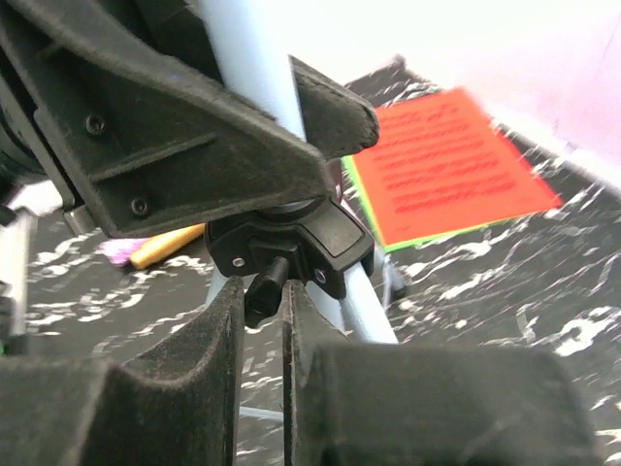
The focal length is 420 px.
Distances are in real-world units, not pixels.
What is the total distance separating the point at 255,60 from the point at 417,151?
0.539 m

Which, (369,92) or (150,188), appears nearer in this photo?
(150,188)

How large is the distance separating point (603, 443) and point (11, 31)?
1.442 ft

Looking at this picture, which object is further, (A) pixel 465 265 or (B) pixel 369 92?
(B) pixel 369 92

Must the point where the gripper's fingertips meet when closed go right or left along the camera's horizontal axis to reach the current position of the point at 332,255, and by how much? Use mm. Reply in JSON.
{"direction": "right", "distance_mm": 23}

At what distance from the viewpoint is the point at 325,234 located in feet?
0.436

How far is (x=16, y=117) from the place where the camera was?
131 mm

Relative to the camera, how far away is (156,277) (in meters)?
0.530

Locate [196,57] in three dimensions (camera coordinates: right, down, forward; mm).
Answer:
(-40, -60, 143)

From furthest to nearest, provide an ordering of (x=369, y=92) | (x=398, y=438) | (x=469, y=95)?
(x=369, y=92) > (x=469, y=95) > (x=398, y=438)

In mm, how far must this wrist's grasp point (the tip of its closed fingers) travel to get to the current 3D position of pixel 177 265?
422

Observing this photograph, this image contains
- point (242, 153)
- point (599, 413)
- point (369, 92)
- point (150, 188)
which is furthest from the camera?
point (369, 92)

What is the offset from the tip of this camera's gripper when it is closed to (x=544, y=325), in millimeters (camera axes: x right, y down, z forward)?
(237, 69, 259)

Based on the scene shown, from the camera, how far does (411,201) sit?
54.8 cm

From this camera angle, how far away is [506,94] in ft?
2.049

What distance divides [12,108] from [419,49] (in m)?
0.748

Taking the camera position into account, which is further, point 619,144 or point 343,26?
point 343,26

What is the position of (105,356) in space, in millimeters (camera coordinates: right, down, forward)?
(-232, 140, 459)

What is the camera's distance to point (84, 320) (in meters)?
0.499

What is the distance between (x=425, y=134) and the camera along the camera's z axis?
63.9cm

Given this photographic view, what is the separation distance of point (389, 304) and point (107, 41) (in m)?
0.386

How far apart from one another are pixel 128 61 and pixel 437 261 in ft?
1.379

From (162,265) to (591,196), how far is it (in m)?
0.531

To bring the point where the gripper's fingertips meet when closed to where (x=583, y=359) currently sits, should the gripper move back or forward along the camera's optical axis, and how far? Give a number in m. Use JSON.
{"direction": "forward", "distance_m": 0.231}

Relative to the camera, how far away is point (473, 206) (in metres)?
0.524

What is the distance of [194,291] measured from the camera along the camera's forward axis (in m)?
0.504

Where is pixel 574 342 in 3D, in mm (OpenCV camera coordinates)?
(239, 99, 391)
